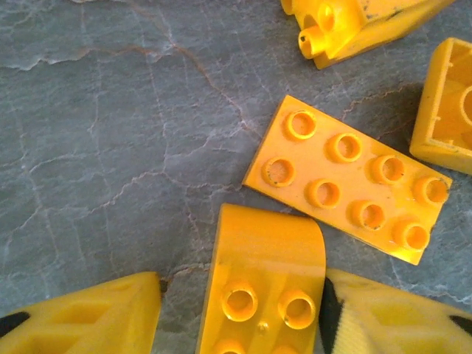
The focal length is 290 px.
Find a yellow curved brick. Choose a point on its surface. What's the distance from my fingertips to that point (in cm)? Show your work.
Where the fingertips would meet: pixel (236, 285), depth ~ 9.4 cm
Yellow curved brick: pixel (262, 265), depth ~ 7.9 cm
Ahead = object depth - fingertip depth = 7.9 - 9.4 = -1.5 cm
Right of the fingertips ~ 0.7 cm
Down from the fingertips ~ -1.1 cm
Distance = sqrt(ahead**2 + right**2 + down**2) = sqrt((-1.5)**2 + 0.7**2 + (-1.1)**2) = 2.0 cm
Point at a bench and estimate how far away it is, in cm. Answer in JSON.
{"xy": [95, 133], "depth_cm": 9.5}
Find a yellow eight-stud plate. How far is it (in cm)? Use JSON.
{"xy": [346, 189], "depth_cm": 9.2}
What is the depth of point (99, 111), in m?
0.095
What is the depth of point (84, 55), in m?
0.095
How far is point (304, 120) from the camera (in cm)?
9.1
